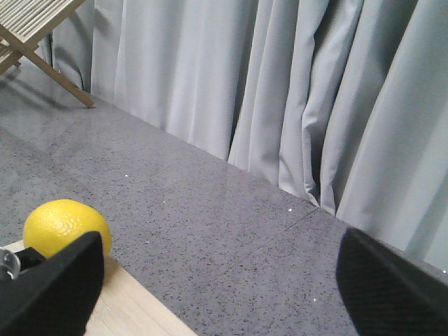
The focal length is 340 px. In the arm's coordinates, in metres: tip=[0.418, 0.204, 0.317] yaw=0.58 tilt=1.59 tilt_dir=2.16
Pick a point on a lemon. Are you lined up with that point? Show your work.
Lemon: pixel (66, 227)
Going straight down, the gripper lands: below the image
Offset right in the image ≈ -0.122 m
Offset up in the image ≈ 0.162 m
Image right, in the arm's axes = (cos(yaw), sin(yaw)) = (cos(0.58), sin(0.58)) = (0.836, 0.548)
Image up, in the arm's axes = (-sin(yaw), cos(yaw)) = (-0.548, 0.836)
Move = offset right × image right + offset up × image up = -0.122 × (0.836, 0.548) + 0.162 × (-0.548, 0.836) = (-0.191, 0.069) m
Target = tip + move = (0.418, 0.204) + (-0.191, 0.069) = (0.227, 0.273) m
Distance to move = √((-0.191)² + 0.069²) = 0.203 m
Lined up (within 0.02 m)? 0.203 ≥ 0.02, so no
